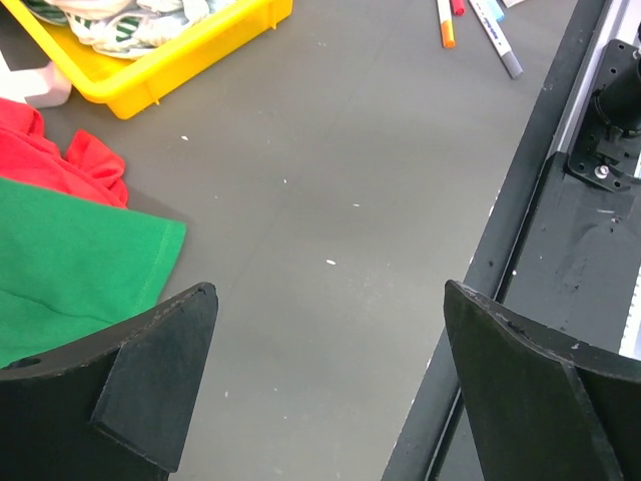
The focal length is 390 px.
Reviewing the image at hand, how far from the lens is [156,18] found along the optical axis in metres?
0.362

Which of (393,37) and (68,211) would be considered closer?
(68,211)

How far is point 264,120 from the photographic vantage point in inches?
15.51

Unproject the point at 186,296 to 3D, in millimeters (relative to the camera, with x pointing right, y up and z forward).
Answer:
(-45, -18, 127)

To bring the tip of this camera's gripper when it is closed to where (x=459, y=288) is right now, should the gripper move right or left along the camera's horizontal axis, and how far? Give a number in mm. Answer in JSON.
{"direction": "right", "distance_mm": 45}

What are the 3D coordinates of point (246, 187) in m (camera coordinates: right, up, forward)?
(-0.075, 0.051, 0.372)

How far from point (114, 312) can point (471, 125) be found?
0.384m

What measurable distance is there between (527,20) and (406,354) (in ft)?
1.392

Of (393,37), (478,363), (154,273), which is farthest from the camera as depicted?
(393,37)

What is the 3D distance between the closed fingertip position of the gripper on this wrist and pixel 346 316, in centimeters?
20.5

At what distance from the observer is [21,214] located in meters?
0.255

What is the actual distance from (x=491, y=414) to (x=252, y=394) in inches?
9.98

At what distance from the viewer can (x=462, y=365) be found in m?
0.128

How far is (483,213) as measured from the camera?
0.390 meters

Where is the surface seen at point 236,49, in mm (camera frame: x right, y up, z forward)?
(-94, 203, 412)

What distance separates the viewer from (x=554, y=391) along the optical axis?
75 mm

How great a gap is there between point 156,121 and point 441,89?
300 millimetres

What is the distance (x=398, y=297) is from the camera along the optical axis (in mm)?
358

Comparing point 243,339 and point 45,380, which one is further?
point 243,339

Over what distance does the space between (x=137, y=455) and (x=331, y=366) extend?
255 millimetres

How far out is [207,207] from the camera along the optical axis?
1.190 ft

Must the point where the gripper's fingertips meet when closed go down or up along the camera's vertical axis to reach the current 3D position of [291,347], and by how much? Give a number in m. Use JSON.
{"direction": "down", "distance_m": 0.072}

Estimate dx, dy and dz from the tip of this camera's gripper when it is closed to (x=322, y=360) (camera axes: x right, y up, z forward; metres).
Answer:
(-0.004, -0.083, 0.185)

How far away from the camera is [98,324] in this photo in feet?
0.960

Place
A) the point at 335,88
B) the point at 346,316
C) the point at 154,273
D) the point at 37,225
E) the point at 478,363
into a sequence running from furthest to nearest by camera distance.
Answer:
1. the point at 335,88
2. the point at 346,316
3. the point at 154,273
4. the point at 37,225
5. the point at 478,363

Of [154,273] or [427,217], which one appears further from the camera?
[427,217]

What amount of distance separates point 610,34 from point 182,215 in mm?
543
